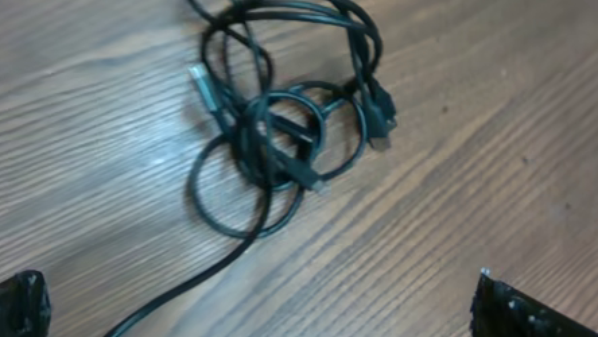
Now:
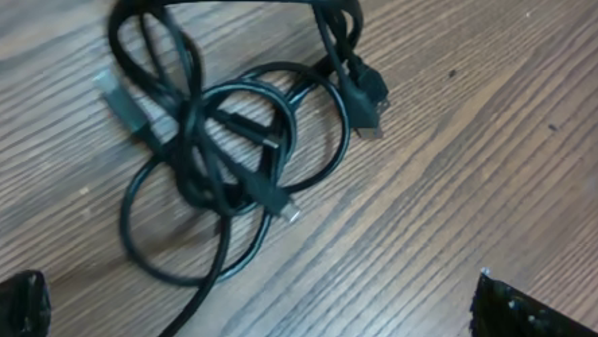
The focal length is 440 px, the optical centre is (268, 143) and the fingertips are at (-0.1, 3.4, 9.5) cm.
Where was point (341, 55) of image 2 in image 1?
[364, 77]
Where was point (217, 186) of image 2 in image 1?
[267, 163]
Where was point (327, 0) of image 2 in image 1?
[358, 27]
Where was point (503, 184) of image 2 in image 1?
[485, 200]
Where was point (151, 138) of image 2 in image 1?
[222, 121]
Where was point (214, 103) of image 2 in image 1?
[267, 105]
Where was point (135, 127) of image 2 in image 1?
[214, 107]
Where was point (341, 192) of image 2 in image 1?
[355, 189]
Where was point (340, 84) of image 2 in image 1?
[362, 99]
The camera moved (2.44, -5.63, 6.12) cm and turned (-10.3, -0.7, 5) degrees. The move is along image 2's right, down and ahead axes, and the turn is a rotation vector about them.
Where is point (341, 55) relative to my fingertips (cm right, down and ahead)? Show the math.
Match in image 1: (364, 77)
Lens distortion: small
With the camera's turn undone = (364, 77) rotated by (10.3, 0.7, -5) degrees = (364, -16)
Shift in y = -16 - 55 = -71 px
Pixels from centre = -16 - 143 = -159 px
Depth = (focal length × move down - pixels from centre × move ahead) / shift = (440 × (-5.63) - (-159) × 6.12) / (-71) = (-2477.2 - (-973.08)) / (-71) = -1504.12 / (-71) = 21.2 cm
Right of the camera = (x - centre x) × depth / focal length = (341 - 268) × 21.2 / 440 = 3.5 cm
Down from the camera = (y - centre y) × depth / focal length = (55 - 143) × 21.2 / 440 = -4.2 cm
From the fingertips = (right, down, depth) - fingertips = (3.5, -4.2, 21.2) - (-0.1, 3.4, 9.5) = (3.6, -7.6, 11.7) cm
Between the fingers? no
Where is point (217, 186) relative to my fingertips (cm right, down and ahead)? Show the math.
Match in image 1: (267, 163)
Lens distortion: small
With the camera's turn undone = (267, 163) rotated by (10.3, 0.7, -5) degrees = (271, 83)
Shift in y = 83 - 186 = -103 px
Pixels from centre = 83 - 143 = -60 px
Depth = (focal length × move down - pixels from centre × move ahead) / shift = (440 × (-5.63) - (-60) × 6.12) / (-103) = (-2477.2 - (-367.2)) / (-103) = -2110 / (-103) = 20.5 cm
Right of the camera = (x - centre x) × depth / focal length = (217 - 268) × 20.5 / 440 = -2.4 cm
Down from the camera = (y - centre y) × depth / focal length = (186 - 143) × 20.5 / 440 = 2.0 cm
From the fingertips = (right, down, depth) - fingertips = (-2.4, 2.0, 20.5) - (-0.1, 3.4, 9.5) = (-2.3, -1.4, 11.0) cm
Between the fingers? no
